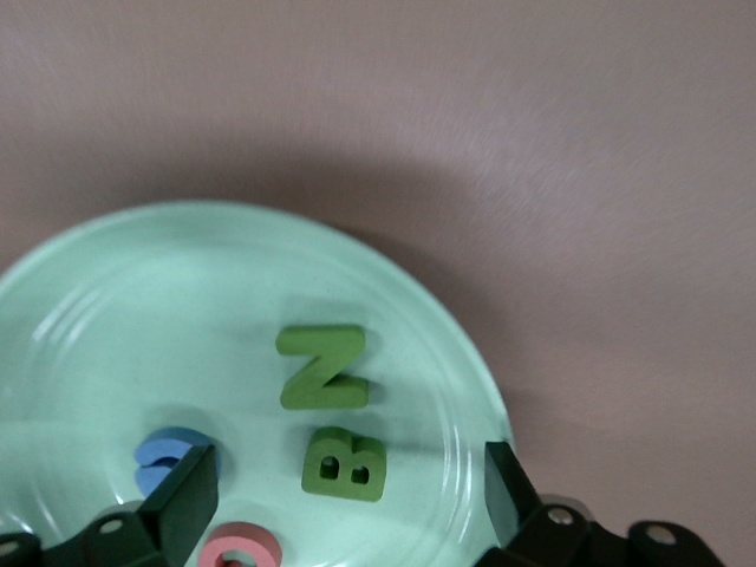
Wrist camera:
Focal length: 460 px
lateral/vertical alignment correction for the mint green plate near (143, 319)
[mm]

left 75, up 47

tcp to the mint green plate along the approach axis, how far
[mm] Leave out the unit.

6

